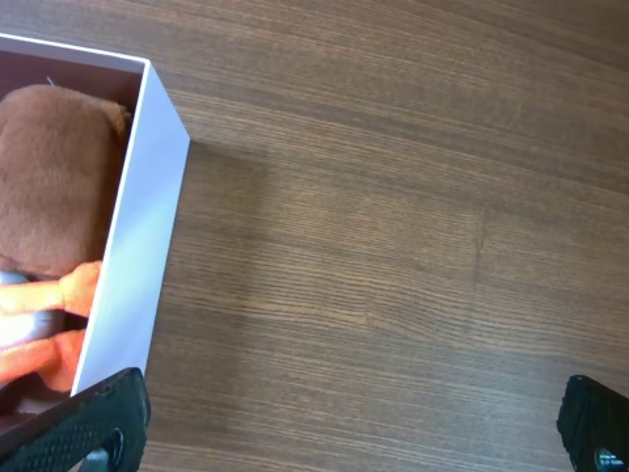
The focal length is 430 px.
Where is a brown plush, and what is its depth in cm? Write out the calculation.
Location: (34, 202)
Edges: (20, 272), (59, 88)
Apparent size = sqrt((59 - 20)^2 + (272 - 88)^2) = 188 px
Physical size: about 9.5 cm
Depth = focal length * physical size / apparent size = 430 * 9.5 / 188 = 21.7 cm
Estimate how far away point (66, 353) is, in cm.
22.2
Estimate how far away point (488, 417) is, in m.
0.29
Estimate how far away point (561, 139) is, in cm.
35.5
